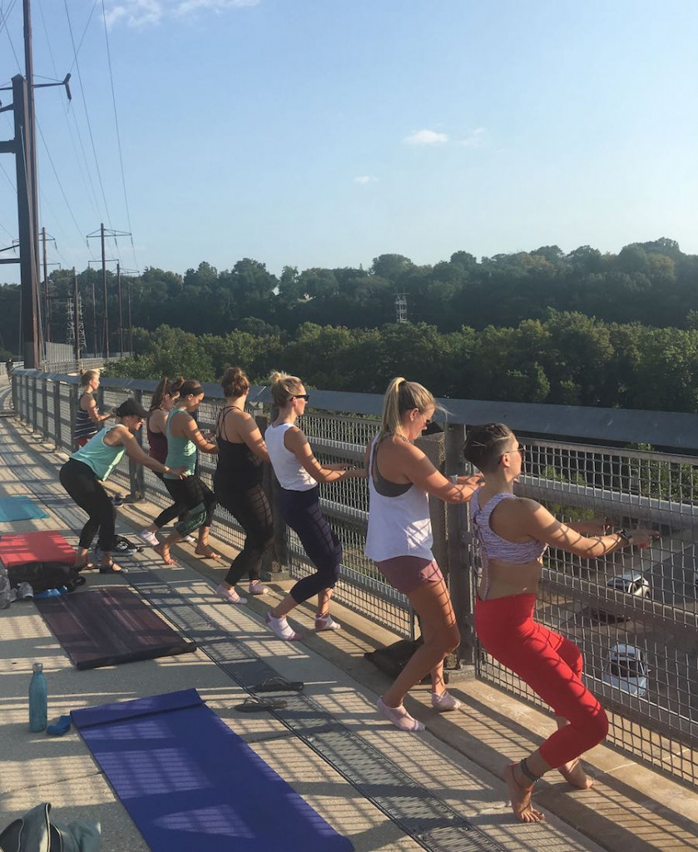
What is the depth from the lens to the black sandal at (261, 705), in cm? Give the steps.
Edge pixels: (234, 707), (287, 703)
Real span across the line of sight: about 28.6 cm
Apparent span = sqrt((287 - 234)^2 + (707 - 703)^2) = 53 px
Focal length: about 890 px
Distance from the camera = focal length * real span / apparent span = 890 * 28.6 / 53 = 480.3 cm
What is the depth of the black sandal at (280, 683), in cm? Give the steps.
Edge pixels: (250, 687), (304, 686)
Real span across the line of sight: about 30.8 cm
Apparent span = sqrt((304 - 250)^2 + (687 - 686)^2) = 54 px
Distance from the camera = focal length * real span / apparent span = 890 * 30.8 / 54 = 507.6 cm
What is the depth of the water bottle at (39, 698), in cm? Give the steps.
Edge pixels: (37, 663), (38, 733)
Real span across the line of sight: about 35.5 cm
Apparent span = sqrt((38 - 37)^2 + (733 - 663)^2) = 70 px
Distance from the camera = focal length * real span / apparent span = 890 * 35.5 / 70 = 451.4 cm
